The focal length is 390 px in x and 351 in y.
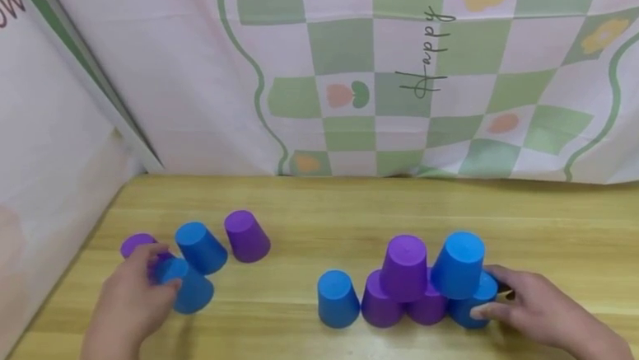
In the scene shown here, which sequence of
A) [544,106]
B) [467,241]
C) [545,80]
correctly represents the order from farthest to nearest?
[544,106] → [545,80] → [467,241]

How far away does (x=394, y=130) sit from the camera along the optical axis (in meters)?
0.622

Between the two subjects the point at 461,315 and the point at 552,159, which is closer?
the point at 461,315

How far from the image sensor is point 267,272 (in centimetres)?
64.2

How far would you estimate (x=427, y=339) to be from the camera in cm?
53.7

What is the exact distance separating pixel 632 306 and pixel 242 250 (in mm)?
565

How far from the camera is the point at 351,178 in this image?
752 mm

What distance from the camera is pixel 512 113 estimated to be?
59.5 cm

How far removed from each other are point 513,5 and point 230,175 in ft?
1.945

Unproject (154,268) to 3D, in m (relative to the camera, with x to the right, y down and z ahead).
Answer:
(-0.213, 0.127, 0.553)

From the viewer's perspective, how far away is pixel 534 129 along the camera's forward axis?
1.959 ft

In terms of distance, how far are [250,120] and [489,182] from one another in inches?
17.44

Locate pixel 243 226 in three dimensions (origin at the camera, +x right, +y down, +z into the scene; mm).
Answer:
(-109, 74, 594)

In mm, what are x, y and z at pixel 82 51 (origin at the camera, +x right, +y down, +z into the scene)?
(-345, -211, 600)

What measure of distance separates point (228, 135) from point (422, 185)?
0.364 metres

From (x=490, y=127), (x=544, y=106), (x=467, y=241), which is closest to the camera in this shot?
(x=467, y=241)

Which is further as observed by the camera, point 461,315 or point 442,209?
point 442,209

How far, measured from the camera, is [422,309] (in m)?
0.541

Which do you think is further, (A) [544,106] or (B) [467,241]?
(A) [544,106]

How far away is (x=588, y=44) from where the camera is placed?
0.460 meters

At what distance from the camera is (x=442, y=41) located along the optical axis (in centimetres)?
47.4

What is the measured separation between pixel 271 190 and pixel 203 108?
209 mm

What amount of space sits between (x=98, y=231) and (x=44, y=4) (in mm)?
393
